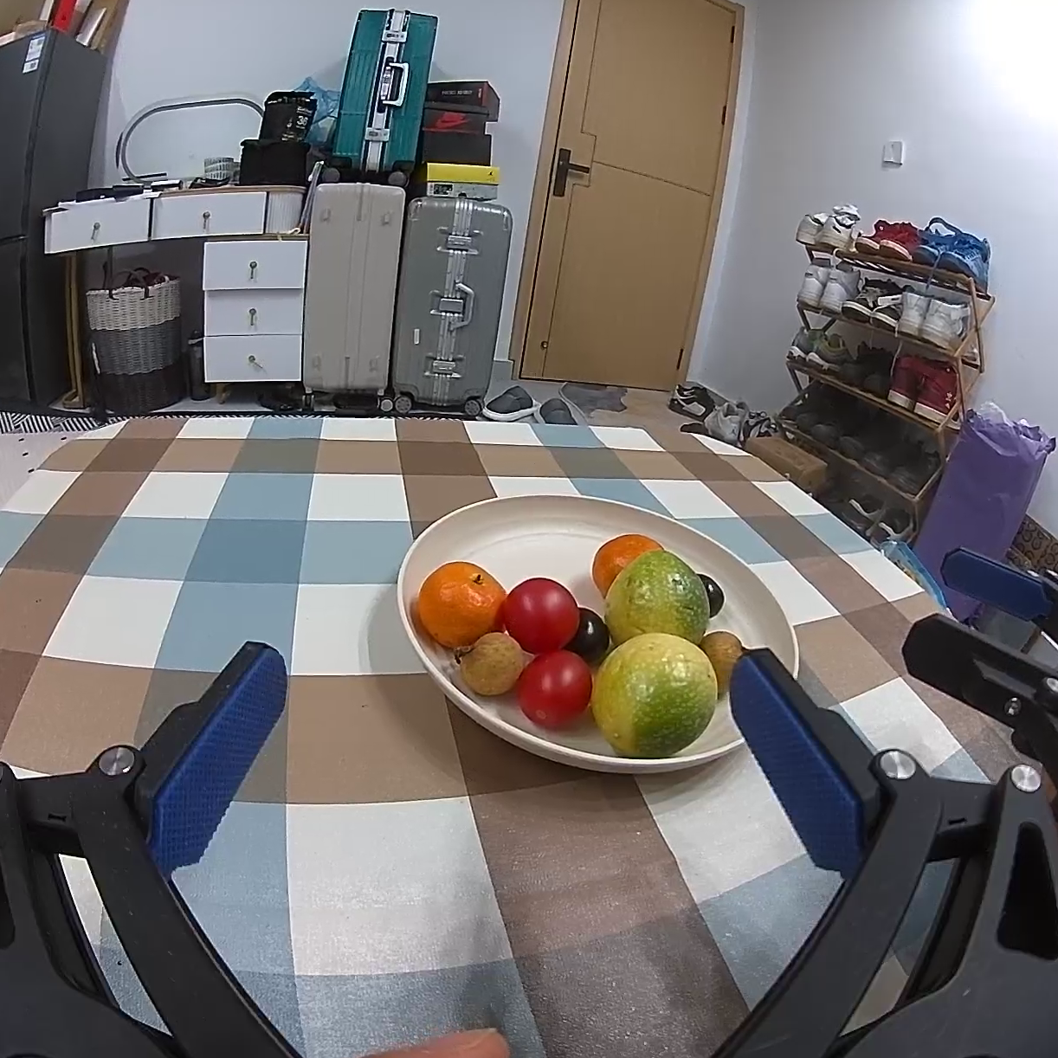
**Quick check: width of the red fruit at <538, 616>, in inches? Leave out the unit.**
1.5

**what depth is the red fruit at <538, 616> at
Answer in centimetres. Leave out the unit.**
26.7

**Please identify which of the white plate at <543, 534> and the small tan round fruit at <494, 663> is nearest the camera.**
small tan round fruit

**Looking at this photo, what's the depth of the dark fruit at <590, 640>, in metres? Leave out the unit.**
0.279

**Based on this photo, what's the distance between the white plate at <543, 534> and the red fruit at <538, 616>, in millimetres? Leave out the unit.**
132

